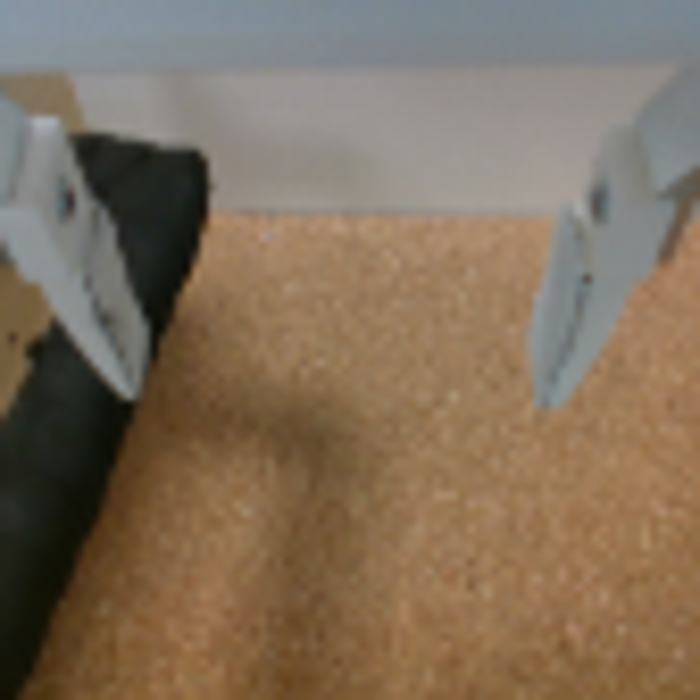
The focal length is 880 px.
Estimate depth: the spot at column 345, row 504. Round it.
0.39 metres
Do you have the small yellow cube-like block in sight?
No
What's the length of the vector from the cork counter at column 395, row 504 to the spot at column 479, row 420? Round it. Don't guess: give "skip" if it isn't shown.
0.06 metres
